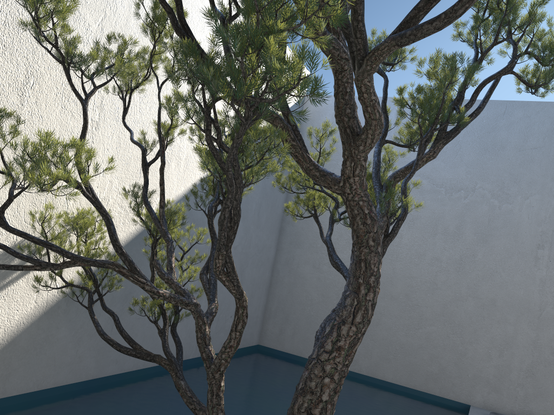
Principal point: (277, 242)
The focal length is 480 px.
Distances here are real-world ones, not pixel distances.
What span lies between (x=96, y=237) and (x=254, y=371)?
1.95 metres

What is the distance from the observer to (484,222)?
4319 mm

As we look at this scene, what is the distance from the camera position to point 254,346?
504cm

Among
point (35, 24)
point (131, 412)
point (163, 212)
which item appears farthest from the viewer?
point (131, 412)

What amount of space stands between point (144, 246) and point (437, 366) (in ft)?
9.30

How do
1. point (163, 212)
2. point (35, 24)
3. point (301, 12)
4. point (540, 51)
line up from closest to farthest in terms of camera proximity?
1. point (301, 12)
2. point (35, 24)
3. point (163, 212)
4. point (540, 51)

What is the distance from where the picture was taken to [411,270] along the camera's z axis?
14.9 ft

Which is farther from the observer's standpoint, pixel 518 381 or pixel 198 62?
pixel 518 381

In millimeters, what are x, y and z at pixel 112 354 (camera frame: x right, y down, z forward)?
(-1088, 740, 3159)

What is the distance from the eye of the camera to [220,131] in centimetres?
145

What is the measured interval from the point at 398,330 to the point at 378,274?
292 centimetres

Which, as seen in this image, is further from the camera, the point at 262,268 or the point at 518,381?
the point at 262,268

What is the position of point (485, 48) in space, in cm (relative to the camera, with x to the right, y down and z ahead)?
(93, -87, 214)

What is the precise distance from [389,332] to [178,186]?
2452mm

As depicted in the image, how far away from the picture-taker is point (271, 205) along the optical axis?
4.89m

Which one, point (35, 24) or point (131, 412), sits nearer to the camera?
point (35, 24)

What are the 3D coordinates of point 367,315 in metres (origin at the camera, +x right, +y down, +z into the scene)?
(0.33, 0.27, 1.76)

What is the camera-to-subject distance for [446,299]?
14.4 feet

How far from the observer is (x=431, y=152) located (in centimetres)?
205

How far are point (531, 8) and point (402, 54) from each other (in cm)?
65

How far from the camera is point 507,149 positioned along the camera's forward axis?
4.30 metres

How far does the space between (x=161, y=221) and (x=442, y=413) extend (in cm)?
301

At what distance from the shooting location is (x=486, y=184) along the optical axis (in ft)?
14.2
